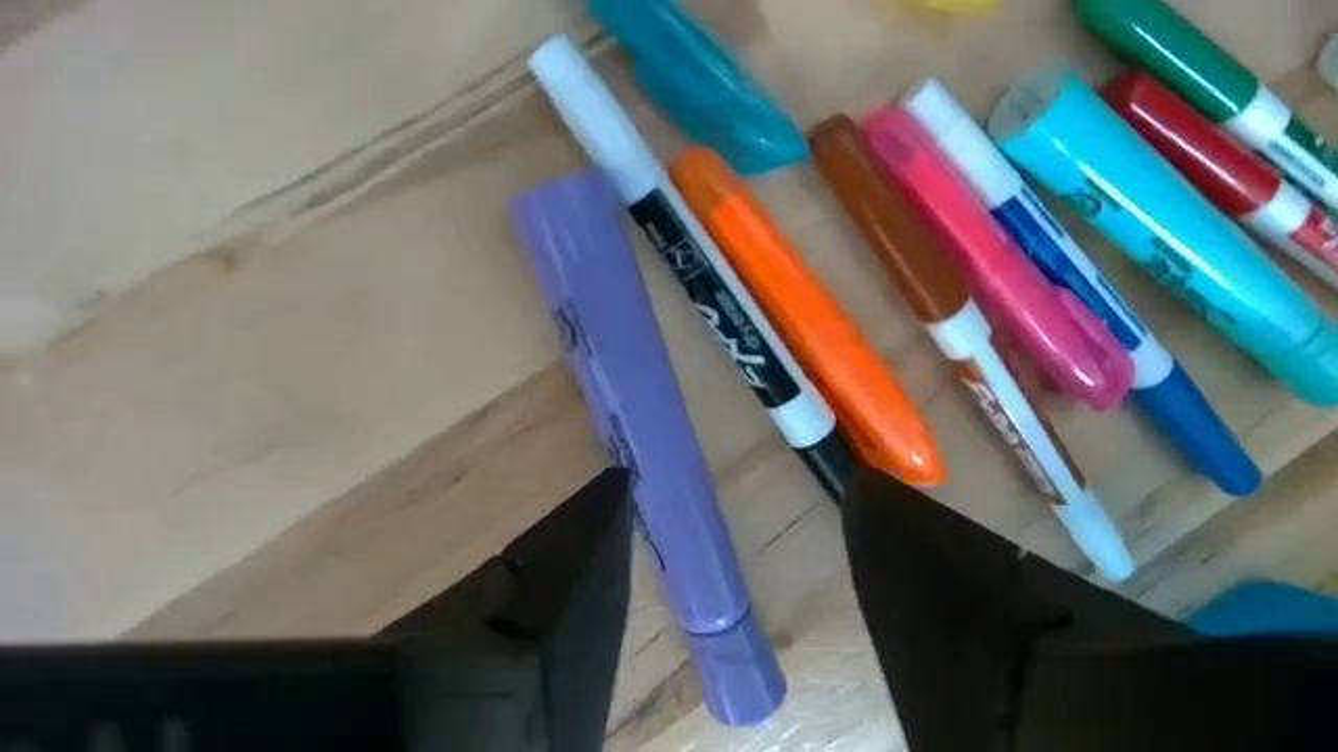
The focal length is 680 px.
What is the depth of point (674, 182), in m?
0.125
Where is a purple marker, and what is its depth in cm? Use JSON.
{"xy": [569, 212], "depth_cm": 11.2}
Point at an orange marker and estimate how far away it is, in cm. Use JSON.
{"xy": [881, 416], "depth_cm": 13.8}
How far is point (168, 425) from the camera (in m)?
0.116
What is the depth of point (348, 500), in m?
0.126
